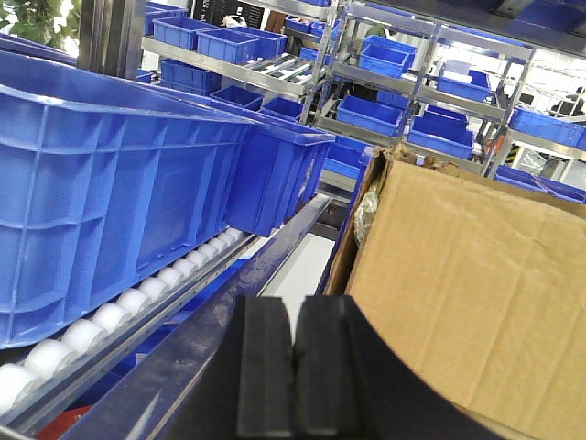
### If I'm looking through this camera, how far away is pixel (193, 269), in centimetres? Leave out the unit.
54.3

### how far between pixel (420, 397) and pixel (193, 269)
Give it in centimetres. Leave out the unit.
49.0

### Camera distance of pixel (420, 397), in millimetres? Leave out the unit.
75

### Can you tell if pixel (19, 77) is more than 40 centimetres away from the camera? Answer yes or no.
Yes

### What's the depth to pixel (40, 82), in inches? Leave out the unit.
25.5

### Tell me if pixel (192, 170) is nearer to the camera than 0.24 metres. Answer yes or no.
No

